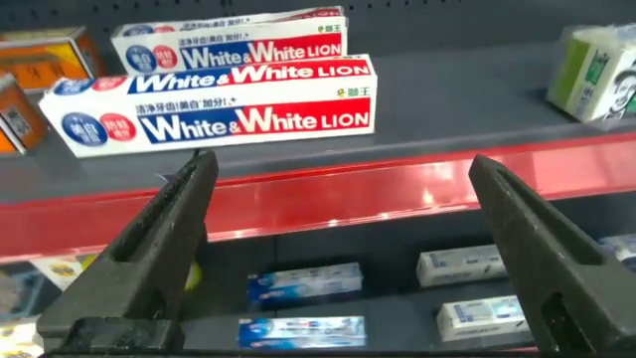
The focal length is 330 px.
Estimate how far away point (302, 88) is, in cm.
20.0
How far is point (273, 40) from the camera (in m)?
0.293
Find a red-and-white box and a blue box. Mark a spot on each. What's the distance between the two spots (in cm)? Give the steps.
Red-and-white box: at (296, 99), depth ~ 20.5 cm
Blue box: at (325, 332), depth ~ 51.6 cm
Gap in the image plane ~ 29.1 cm
Depth gap = 51.6 - 20.5 = 31.1 cm
Straight-line distance = sqrt(gap in the image plane**2 + depth gap**2) = sqrt(29.1**2 + 31.1**2) = 42.6 cm
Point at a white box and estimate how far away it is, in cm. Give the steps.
Location: (491, 316)
Edges: (479, 299), (484, 335)
Apparent span = sqrt((484 - 479)**2 + (335 - 299)**2) = 36 px
Real span ~ 5.7 cm
Distance from the camera = focal length * real span / apparent span = 330 * 5.7 / 36 = 52.2 cm
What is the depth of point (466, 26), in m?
0.367
